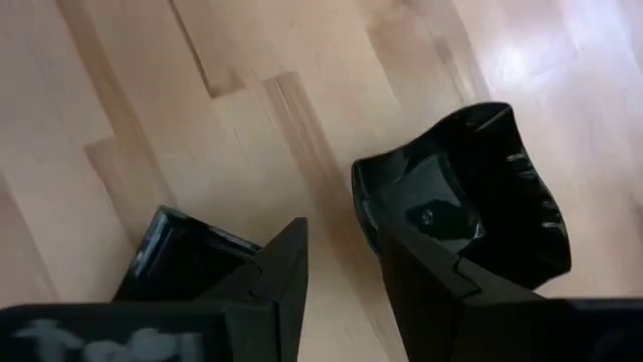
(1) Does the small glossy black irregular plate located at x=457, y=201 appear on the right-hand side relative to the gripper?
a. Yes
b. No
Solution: a
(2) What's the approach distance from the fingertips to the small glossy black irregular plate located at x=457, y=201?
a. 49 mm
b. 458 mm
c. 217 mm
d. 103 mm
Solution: a
